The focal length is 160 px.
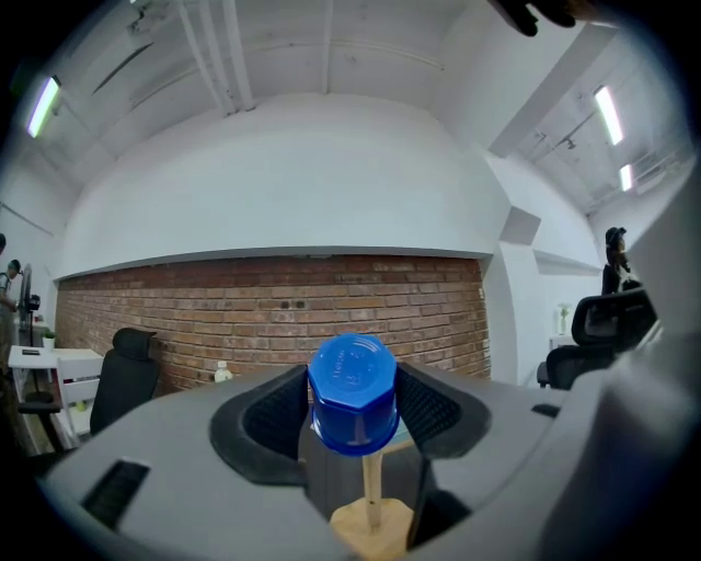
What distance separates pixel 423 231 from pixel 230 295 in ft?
3.209

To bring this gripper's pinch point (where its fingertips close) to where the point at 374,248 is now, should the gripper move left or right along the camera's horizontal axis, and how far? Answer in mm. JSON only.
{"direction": "right", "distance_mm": 86}

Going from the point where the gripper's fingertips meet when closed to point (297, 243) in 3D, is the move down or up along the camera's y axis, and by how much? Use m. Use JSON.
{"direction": "up", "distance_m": 0.205}

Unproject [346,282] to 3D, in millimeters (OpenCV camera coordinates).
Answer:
(-28, 8, 776)

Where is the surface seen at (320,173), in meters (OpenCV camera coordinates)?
(-0.164, -0.546, 0.747)

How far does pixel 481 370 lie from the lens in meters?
0.746

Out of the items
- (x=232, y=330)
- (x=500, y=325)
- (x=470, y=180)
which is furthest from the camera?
(x=470, y=180)

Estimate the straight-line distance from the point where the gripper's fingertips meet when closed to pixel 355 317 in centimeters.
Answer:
64.4

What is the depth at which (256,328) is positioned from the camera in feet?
2.213

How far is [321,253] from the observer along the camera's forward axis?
731 mm

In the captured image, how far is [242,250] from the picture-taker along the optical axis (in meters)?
0.633

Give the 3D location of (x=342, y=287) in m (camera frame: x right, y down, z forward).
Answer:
(-0.048, 0.033, 0.768)

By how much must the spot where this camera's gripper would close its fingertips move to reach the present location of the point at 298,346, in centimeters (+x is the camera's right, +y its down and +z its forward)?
(-24.7, 24.0, 57.0)

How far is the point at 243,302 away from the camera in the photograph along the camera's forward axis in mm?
692

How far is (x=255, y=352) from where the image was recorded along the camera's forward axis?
0.648 m

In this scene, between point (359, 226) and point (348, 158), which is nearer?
point (359, 226)

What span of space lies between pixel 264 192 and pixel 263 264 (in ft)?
1.167

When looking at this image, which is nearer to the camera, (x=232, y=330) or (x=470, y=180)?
(x=232, y=330)

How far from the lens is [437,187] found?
2.707ft

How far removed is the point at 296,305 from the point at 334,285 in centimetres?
19.8

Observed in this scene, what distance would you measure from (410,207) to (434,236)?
0.608 ft

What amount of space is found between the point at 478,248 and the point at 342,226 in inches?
29.00

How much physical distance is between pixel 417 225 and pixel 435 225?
0.104 metres

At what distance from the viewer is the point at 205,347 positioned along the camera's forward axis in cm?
61.1

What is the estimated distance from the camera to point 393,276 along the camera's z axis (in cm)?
81.2

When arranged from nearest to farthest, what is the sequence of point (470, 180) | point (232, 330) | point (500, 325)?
1. point (232, 330)
2. point (500, 325)
3. point (470, 180)

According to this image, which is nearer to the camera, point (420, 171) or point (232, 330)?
point (232, 330)
